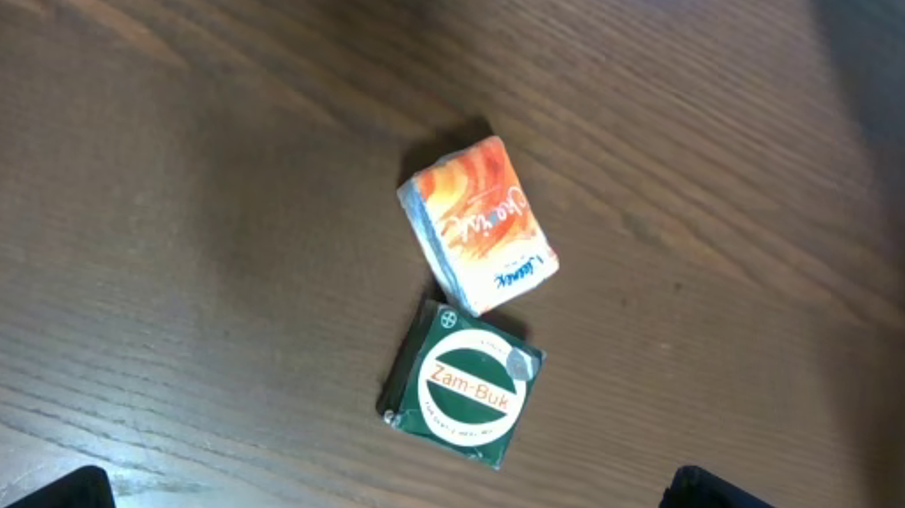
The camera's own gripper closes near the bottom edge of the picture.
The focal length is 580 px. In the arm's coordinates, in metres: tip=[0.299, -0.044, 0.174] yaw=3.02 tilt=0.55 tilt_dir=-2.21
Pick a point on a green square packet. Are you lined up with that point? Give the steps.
Green square packet: at (468, 367)
Where the gripper would land: (268, 375)
Error right in the image ≈ 0.090 m
Error up in the image ≈ 0.004 m
Image right, in the arm's axes = (cos(yaw), sin(yaw)) = (cos(3.02), sin(3.02)) = (-0.993, 0.121)
Image up, in the arm's axes = (-sin(yaw), cos(yaw)) = (-0.121, -0.993)
Move = error right × image right + error up × image up = 0.090 × (-0.993, 0.121) + 0.004 × (-0.121, -0.993) = (-0.090, 0.007) m
Goal = tip + move = (0.299, -0.044) + (-0.090, 0.007) = (0.209, -0.037) m
Distance to move = √((-0.090)² + 0.007²) = 0.090 m
Lined up (within 0.02 m)? 0.090 ≥ 0.02, so no
